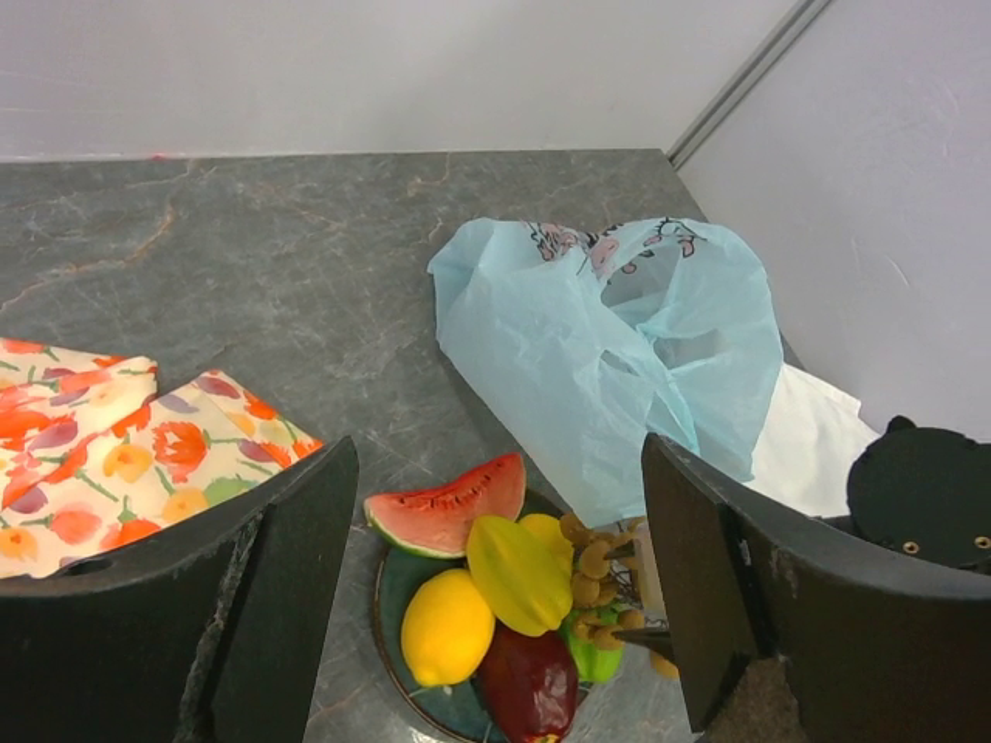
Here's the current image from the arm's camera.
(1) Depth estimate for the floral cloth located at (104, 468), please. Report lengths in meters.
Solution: 0.42 meters.
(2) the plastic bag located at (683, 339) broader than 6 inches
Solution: Yes.
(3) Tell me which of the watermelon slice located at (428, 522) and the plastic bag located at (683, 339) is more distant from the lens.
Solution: The plastic bag.
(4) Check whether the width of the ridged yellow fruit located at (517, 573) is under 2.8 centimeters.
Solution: No.
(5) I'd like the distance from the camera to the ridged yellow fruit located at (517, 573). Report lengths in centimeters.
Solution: 44 centimeters.
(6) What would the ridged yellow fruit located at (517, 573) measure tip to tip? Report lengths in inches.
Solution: 4 inches.
